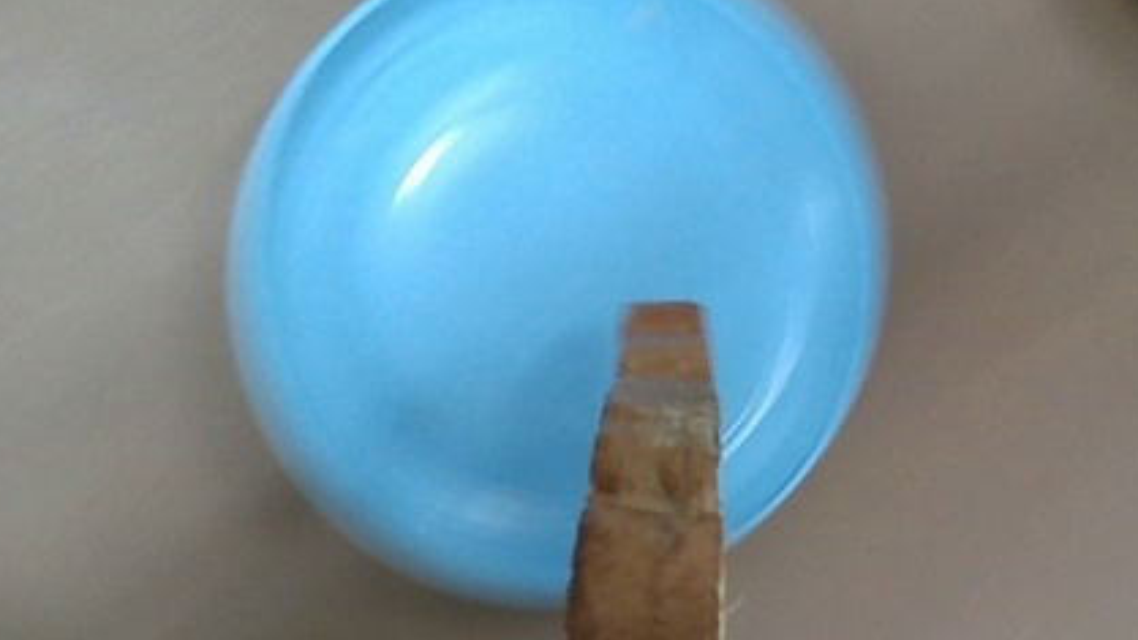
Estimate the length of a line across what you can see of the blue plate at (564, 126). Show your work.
True span ≈ 21.7 cm
Edge pixels: (242, 370), (868, 146)
Span in the image = √((868 - 242)² + (370 - 146)²) = 665 px
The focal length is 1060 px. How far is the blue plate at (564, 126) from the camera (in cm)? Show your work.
Distance = focal length · true span / span in the image = 1060 · 21.7 / 665 = 34.6 cm
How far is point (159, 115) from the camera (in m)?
0.299
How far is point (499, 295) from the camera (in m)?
0.334
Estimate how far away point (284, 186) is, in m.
0.290
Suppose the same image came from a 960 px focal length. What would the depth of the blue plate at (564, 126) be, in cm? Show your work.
Distance = focal length · true span / span in the image = 960 · 21.7 / 665 = 31.3 cm
